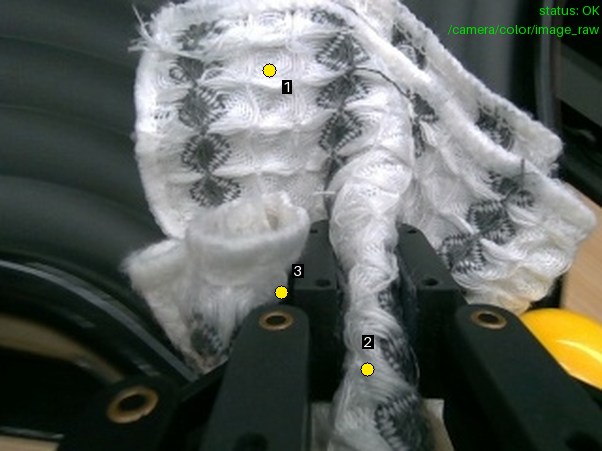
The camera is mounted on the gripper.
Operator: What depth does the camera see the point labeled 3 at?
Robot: 8.9 centimetres.
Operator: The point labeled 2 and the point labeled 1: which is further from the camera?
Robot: The point labeled 1.
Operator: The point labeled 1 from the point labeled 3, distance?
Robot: 7.4 centimetres.
